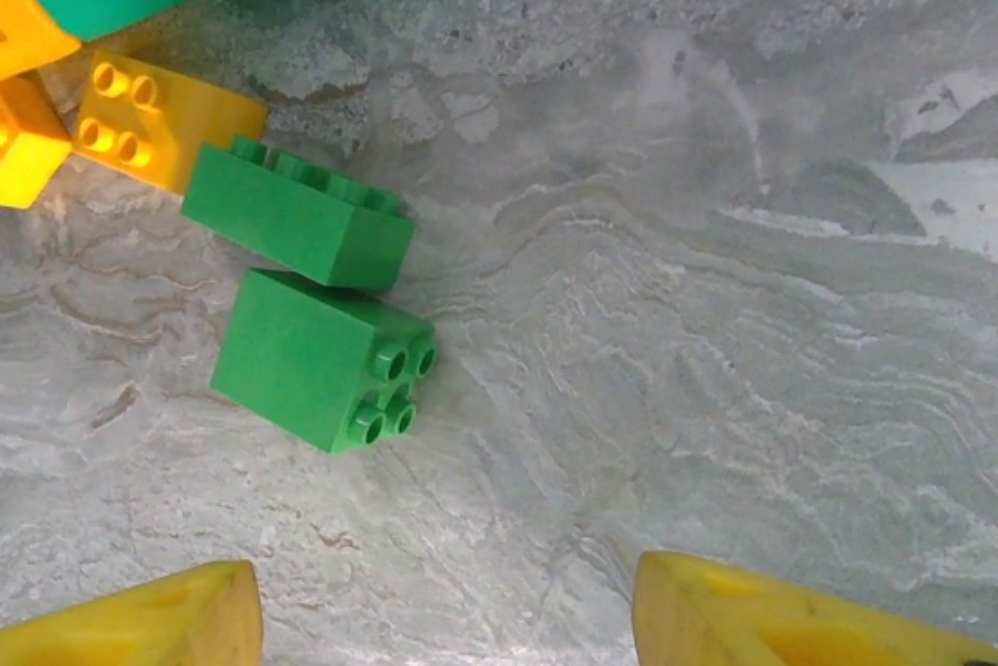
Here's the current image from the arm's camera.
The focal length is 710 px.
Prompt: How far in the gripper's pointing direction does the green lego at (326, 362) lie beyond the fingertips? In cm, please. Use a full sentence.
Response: The axial distance from the jaws to the green lego at (326, 362) is 7.2 centimetres.

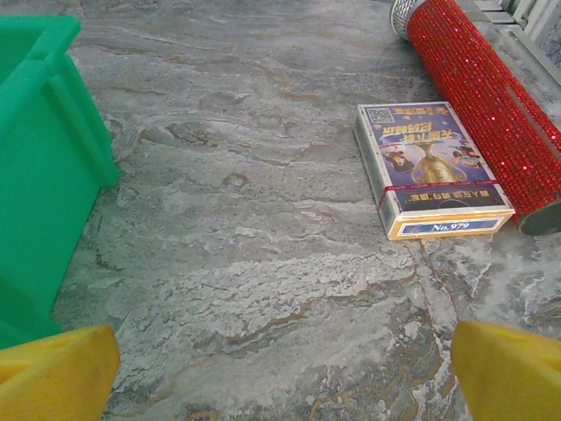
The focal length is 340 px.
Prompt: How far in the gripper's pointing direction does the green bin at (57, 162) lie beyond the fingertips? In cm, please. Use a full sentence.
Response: The axial distance from the jaws to the green bin at (57, 162) is 7.4 centimetres.

